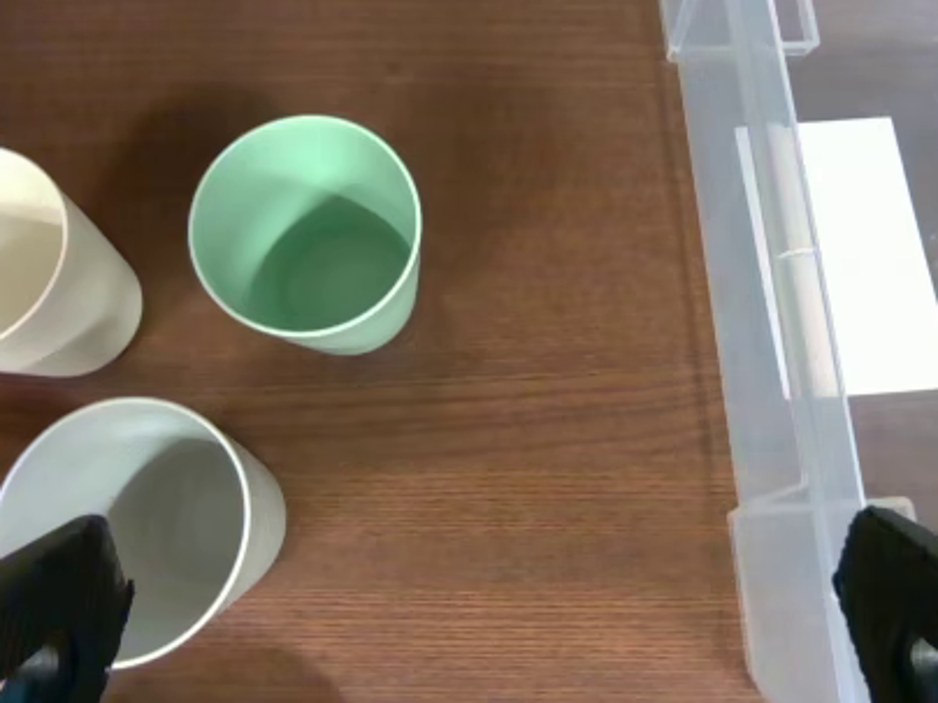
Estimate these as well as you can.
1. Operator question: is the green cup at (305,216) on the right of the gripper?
No
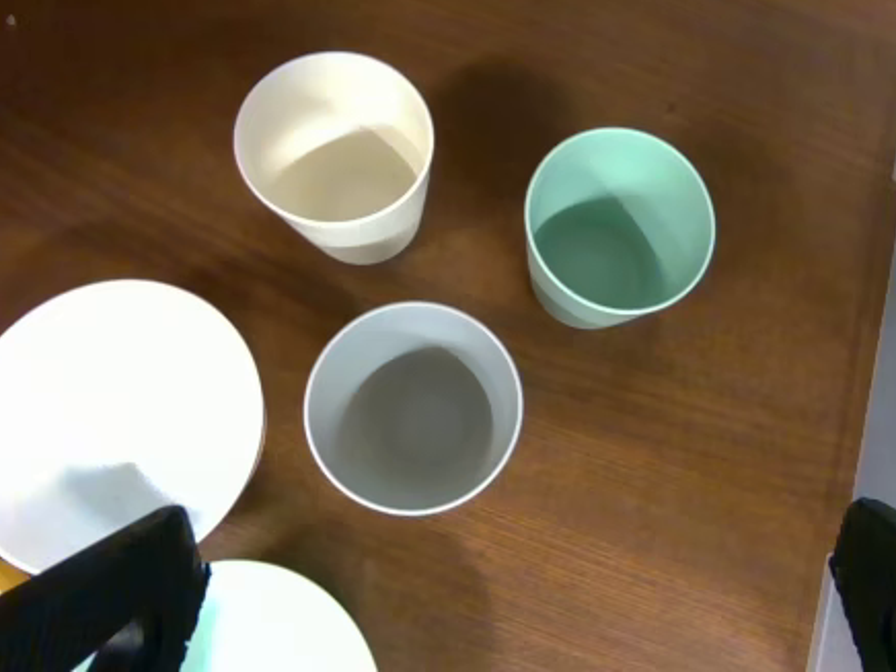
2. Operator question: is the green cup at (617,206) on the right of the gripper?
Yes
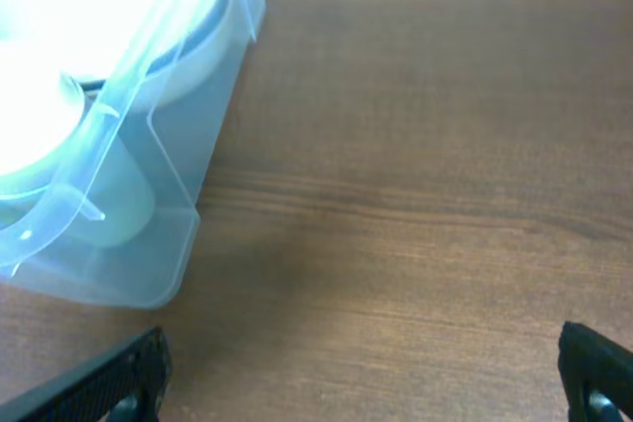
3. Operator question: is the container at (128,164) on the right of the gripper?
No
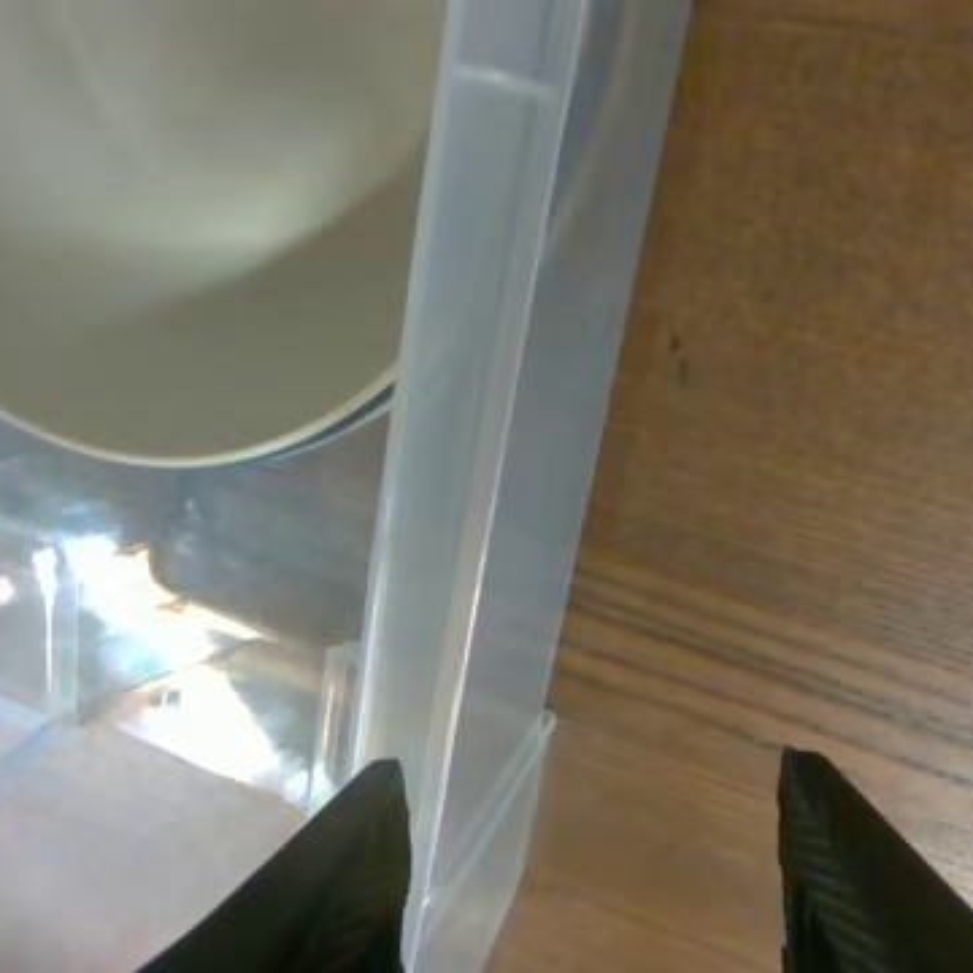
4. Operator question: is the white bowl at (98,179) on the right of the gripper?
No
